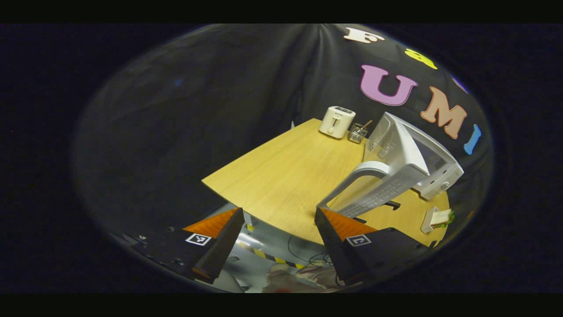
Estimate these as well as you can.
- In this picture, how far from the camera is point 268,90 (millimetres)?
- 552 mm
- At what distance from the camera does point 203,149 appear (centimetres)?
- 47.7 cm
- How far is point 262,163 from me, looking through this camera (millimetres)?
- 362 mm
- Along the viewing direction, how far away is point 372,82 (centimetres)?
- 52.6 cm
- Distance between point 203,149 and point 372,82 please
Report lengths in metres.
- 0.908 m
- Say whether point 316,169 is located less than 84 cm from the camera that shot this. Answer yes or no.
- Yes
